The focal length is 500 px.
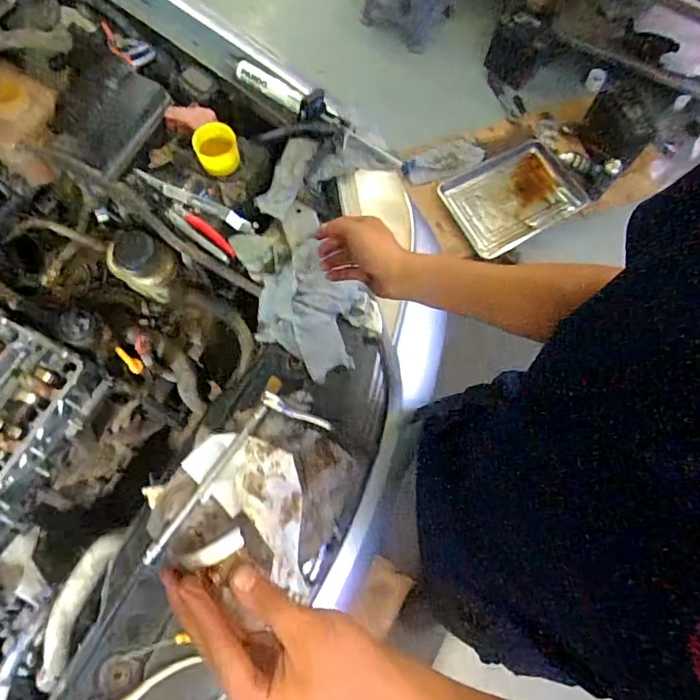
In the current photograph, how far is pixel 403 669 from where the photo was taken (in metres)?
0.36

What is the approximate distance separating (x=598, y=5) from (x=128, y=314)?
6.048 feet

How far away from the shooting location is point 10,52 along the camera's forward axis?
83.1cm

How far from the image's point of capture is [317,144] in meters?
0.83

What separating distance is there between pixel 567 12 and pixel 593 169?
22.01 inches

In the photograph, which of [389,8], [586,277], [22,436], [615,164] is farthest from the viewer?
[389,8]

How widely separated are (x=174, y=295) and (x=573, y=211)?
142.5 cm

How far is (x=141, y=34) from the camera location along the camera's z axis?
90.0 centimetres

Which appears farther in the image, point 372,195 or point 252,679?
point 372,195

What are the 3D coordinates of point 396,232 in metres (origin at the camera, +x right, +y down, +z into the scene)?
(0.087, -0.217, 0.928)

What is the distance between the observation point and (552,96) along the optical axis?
1.83 metres

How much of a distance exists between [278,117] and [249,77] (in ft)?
0.26

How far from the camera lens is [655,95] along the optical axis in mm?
1751

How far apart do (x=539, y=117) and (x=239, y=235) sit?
1.46m

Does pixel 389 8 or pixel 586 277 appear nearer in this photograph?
pixel 586 277

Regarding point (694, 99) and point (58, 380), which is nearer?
point (58, 380)

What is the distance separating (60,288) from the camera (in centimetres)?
96.5

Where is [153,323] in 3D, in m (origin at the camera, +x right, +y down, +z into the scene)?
(-0.402, -0.055, 1.027)

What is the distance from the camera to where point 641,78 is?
1752 millimetres

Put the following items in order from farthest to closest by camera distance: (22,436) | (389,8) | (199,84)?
(389,8) > (199,84) > (22,436)

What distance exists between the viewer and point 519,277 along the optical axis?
0.57 m

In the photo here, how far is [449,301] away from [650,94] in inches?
66.48

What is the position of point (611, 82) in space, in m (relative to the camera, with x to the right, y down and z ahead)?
(0.915, -0.939, 1.759)
